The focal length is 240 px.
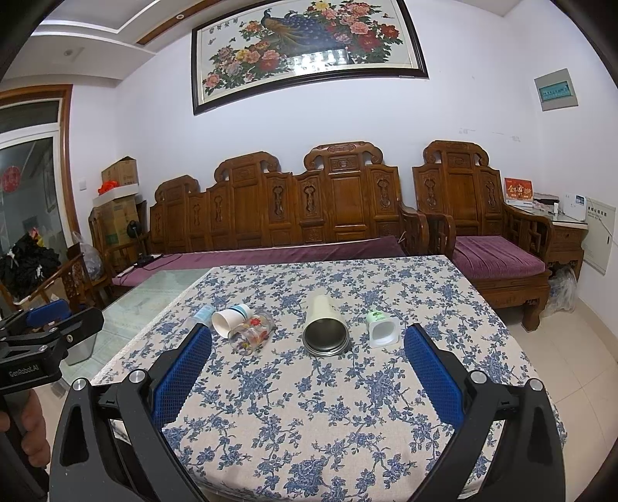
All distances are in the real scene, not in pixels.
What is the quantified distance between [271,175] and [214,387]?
1.461 meters

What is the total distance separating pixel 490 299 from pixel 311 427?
39.95 inches

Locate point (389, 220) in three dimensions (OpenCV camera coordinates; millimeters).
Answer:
(523, -255, 1450)

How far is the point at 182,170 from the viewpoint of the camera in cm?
173.0

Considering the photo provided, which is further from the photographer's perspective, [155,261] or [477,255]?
[155,261]

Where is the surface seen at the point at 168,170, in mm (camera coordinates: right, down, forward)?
(-1235, -805, 1750)

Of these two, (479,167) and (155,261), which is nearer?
(479,167)

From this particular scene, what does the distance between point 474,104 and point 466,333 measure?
5.558 feet

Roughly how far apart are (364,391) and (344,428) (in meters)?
0.080

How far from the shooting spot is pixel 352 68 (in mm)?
1225

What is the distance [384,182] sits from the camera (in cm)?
142.7

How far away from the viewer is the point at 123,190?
1619 millimetres

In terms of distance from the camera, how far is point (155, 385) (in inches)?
2.54

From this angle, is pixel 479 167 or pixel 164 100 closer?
pixel 479 167

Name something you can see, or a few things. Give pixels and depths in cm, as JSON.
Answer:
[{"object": "carved wooden bench", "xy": [294, 209], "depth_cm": 157.8}]

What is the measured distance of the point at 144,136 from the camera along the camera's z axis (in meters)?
1.678

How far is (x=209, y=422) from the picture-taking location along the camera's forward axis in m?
0.304

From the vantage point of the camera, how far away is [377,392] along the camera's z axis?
344mm
